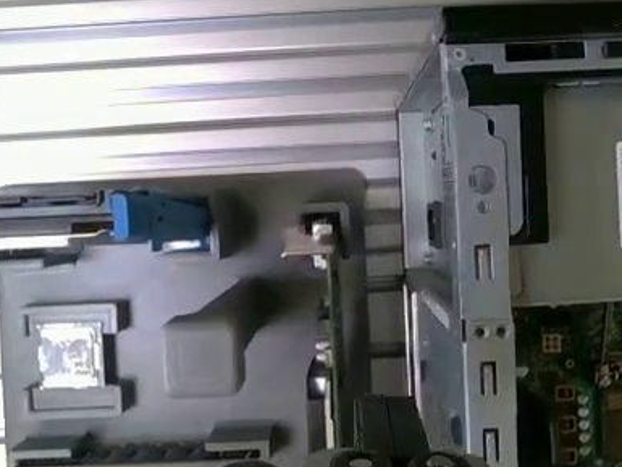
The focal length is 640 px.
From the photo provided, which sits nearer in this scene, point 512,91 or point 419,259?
point 512,91

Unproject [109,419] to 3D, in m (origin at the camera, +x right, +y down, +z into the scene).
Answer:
(-0.117, 0.108, 0.377)

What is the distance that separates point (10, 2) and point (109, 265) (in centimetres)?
16.8

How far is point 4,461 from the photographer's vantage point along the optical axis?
0.39 meters

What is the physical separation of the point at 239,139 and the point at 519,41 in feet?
0.67

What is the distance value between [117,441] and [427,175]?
0.775 ft

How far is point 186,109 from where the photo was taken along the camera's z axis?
0.38 metres

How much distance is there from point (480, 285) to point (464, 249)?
13mm

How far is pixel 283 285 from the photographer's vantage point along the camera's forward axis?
1.217 feet

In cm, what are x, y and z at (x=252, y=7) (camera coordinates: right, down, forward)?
(-3.4, -13.3, 37.5)

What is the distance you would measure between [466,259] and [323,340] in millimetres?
118

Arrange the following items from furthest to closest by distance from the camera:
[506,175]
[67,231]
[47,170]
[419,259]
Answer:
[47,170] > [419,259] > [67,231] > [506,175]

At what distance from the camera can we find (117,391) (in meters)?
0.37

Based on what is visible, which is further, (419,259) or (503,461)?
(419,259)

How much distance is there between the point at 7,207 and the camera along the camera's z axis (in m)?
0.23

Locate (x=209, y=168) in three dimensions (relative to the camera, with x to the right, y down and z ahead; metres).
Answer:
(-0.059, -0.038, 0.379)

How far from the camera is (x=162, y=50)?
0.38m

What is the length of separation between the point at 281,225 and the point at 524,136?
189 mm

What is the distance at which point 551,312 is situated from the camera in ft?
1.18

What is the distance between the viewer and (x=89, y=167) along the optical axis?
1.253ft

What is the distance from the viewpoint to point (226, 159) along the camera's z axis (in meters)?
0.38

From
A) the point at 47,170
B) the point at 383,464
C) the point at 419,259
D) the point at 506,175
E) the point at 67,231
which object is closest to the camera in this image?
the point at 383,464

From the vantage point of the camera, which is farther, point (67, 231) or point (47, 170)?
point (47, 170)
